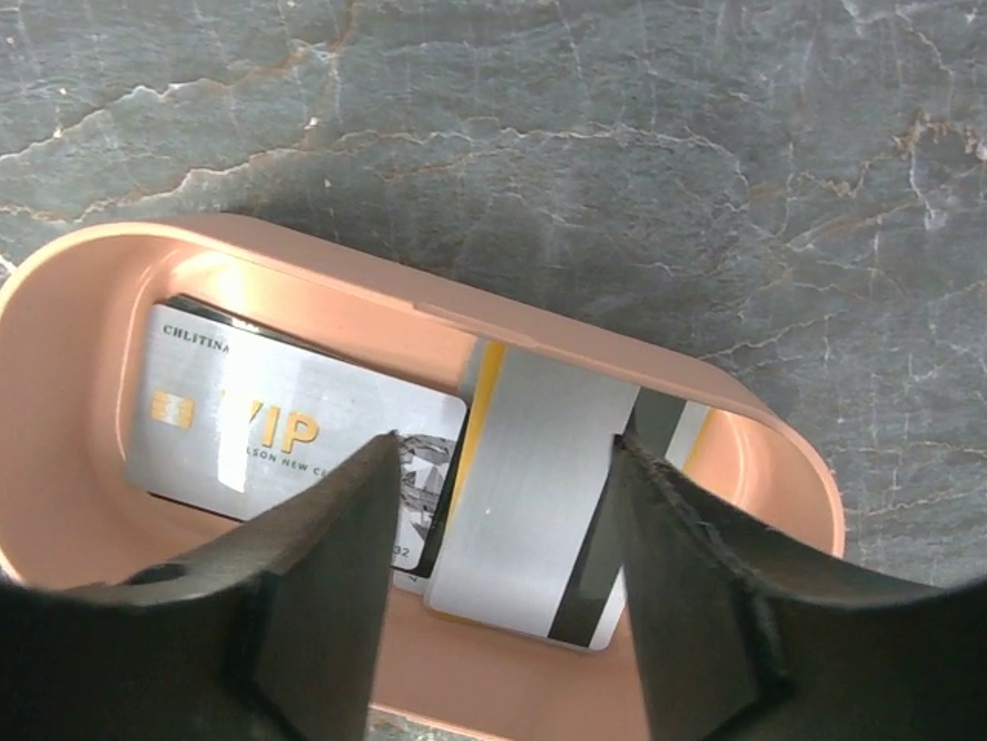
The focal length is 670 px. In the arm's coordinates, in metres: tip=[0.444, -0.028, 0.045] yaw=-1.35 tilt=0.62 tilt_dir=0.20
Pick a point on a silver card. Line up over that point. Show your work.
Silver card: at (258, 409)
Going straight down, the gripper lands at: (504, 412)
Offset right in the image ~ -0.066 m
Offset up in the image ~ 0.000 m
Image right, in the arm's axes = (cos(yaw), sin(yaw)) = (cos(-1.35), sin(-1.35)) = (0.219, -0.976)
Image up, in the arm's axes = (-sin(yaw), cos(yaw)) = (0.976, 0.219)
Move = offset right * image right + offset up * image up = -0.066 * (0.219, -0.976) + 0.000 * (0.976, 0.219) = (-0.014, 0.064) m
Goal = tip + move = (0.444, -0.028) + (-0.014, 0.064) = (0.430, 0.036) m
Length of the move = sqrt((-0.014)**2 + 0.064**2) = 0.066 m
Lined up before the move (within 0.02 m)? 0.066 >= 0.02, so no
